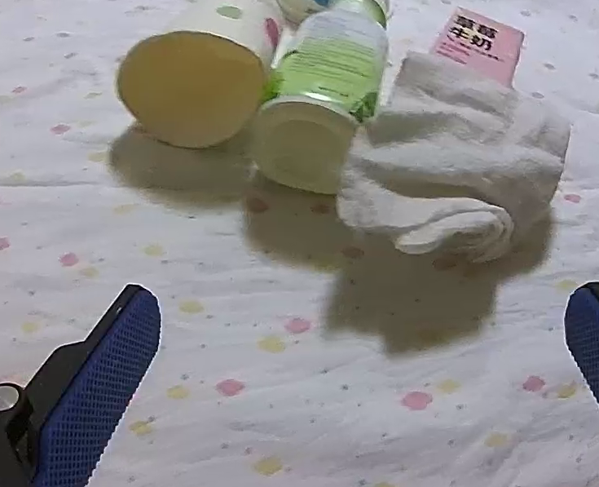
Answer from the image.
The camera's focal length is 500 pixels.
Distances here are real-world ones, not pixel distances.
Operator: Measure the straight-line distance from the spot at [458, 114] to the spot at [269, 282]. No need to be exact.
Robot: 111mm.
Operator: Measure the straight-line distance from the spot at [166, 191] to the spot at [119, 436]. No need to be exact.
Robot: 119mm.
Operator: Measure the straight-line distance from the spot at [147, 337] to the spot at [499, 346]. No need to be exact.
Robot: 151mm.
